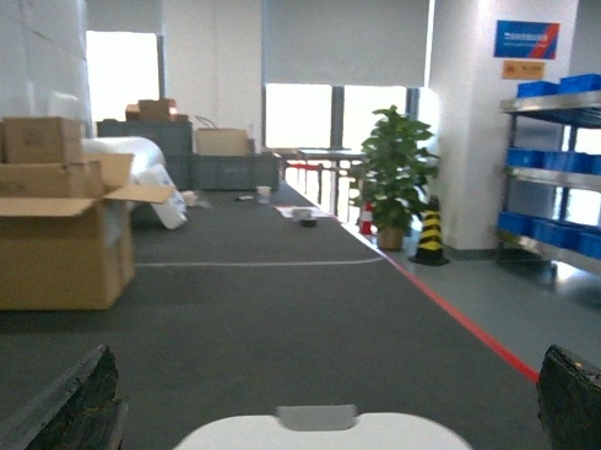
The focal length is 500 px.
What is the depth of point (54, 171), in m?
1.028
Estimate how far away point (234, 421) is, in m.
0.398
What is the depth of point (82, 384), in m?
0.084
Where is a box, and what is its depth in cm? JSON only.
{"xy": [33, 139], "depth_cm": 105.4}
